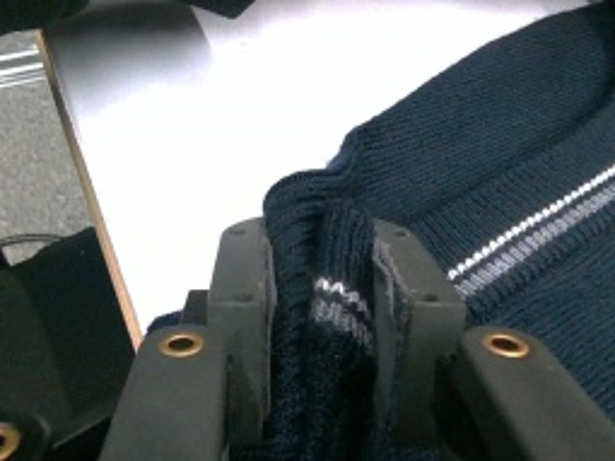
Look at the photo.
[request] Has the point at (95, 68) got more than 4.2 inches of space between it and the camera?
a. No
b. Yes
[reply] b. Yes
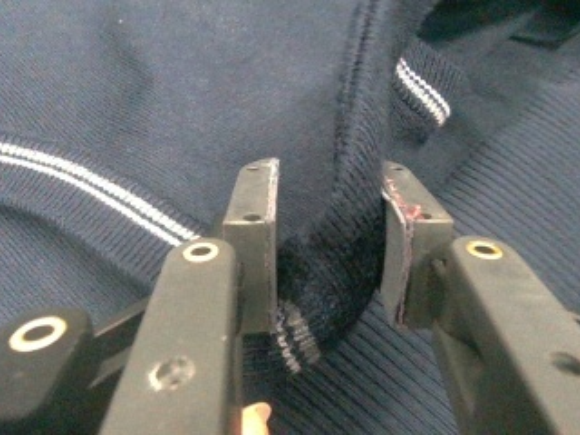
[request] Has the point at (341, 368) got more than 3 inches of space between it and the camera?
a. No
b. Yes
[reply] b. Yes
